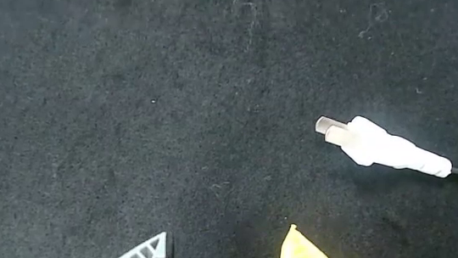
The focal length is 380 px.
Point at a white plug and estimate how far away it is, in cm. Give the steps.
Position in the image: (362, 139)
Edge pixels: (319, 119), (429, 174)
Size in the image = sqrt((429 - 319)^2 + (174 - 119)^2) = 123 px
True size: about 4.8 cm
Depth = focal length * true size / size in the image = 380 * 4.8 / 123 = 14.8 cm
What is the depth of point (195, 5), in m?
0.170
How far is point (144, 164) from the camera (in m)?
0.164
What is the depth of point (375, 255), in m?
0.155
